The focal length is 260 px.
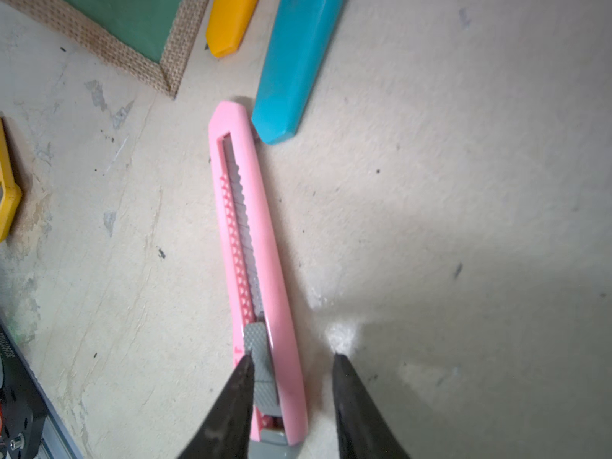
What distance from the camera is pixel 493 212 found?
0.089m

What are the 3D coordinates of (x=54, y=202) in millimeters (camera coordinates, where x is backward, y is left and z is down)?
(-225, 231, -23)

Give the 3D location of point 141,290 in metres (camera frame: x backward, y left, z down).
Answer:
(-0.167, 0.110, 0.038)

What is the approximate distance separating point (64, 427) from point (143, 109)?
262mm

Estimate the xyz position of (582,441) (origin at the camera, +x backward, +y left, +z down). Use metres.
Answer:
(-0.080, -0.080, 0.058)

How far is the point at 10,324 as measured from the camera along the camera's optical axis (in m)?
0.270

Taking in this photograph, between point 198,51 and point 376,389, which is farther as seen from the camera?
point 198,51

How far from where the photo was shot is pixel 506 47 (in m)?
0.087

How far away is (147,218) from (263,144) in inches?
3.84

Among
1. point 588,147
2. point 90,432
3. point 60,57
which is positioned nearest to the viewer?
point 588,147

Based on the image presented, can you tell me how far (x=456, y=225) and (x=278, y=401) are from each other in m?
0.093

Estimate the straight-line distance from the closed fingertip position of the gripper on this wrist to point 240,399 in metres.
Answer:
0.027

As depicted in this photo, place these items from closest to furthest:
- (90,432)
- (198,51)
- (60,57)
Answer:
(198,51)
(90,432)
(60,57)

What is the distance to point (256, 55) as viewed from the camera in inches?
5.04

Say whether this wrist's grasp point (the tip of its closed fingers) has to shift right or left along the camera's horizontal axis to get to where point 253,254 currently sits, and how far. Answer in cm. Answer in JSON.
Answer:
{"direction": "left", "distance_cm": 2.0}

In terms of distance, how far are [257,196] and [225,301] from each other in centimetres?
5.8

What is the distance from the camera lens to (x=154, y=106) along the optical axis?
6.40 inches

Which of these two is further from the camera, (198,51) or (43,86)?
(43,86)

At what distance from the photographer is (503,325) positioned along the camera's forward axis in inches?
3.46

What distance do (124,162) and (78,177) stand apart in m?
0.067

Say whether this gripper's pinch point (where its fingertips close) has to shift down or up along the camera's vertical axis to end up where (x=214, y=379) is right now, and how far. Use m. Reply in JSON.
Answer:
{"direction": "down", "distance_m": 0.027}

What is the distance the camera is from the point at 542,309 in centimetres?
8.4

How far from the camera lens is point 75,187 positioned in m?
0.208

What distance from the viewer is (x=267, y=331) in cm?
10.9

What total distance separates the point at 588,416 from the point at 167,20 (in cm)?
23.6

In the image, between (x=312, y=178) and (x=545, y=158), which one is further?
(x=312, y=178)

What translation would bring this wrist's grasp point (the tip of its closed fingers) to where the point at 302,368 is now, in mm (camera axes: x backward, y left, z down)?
(-22, -2, 9)
